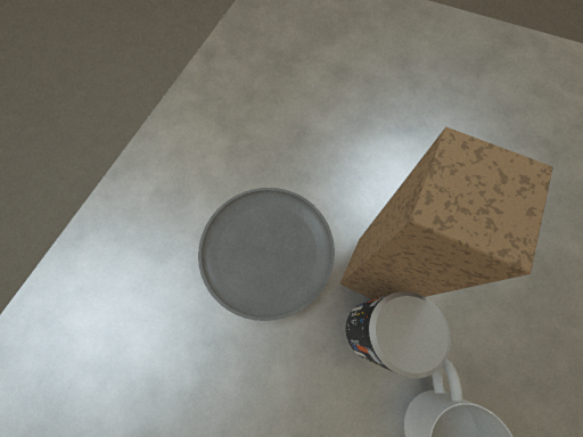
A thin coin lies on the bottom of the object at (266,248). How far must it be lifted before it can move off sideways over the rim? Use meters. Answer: 0.011 m
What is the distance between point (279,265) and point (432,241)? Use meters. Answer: 0.240 m
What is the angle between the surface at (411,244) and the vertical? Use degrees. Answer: 0°
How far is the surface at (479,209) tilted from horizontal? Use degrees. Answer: 0°
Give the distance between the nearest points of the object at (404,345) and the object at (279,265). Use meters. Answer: 0.042 m
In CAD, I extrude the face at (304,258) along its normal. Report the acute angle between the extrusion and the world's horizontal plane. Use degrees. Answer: 90°
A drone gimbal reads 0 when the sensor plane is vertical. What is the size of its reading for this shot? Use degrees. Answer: 70°
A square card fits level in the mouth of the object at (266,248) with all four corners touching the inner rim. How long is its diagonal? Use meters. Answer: 0.164 m
